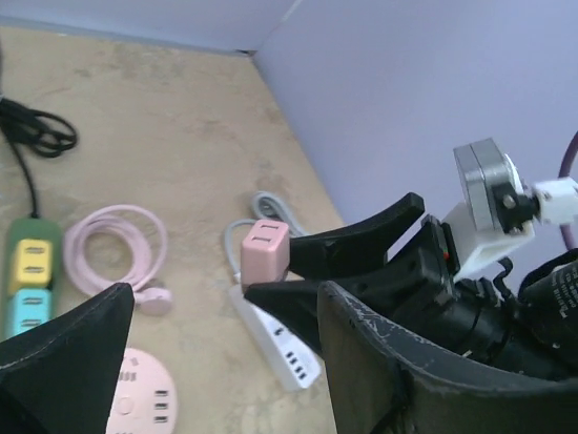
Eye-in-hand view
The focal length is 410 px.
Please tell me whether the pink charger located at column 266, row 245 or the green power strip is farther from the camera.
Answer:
The green power strip.
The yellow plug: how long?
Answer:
42 millimeters.
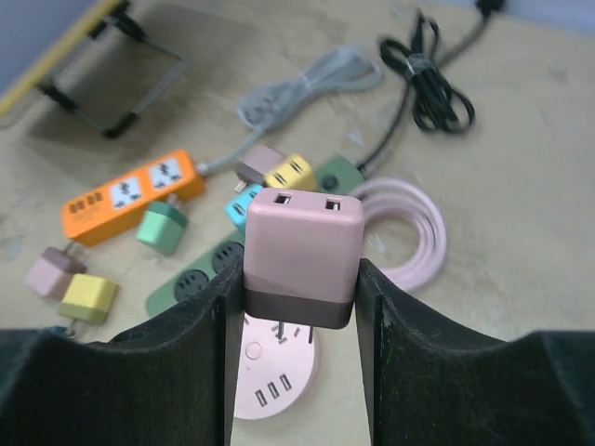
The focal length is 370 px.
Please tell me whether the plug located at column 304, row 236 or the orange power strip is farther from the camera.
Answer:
The orange power strip.
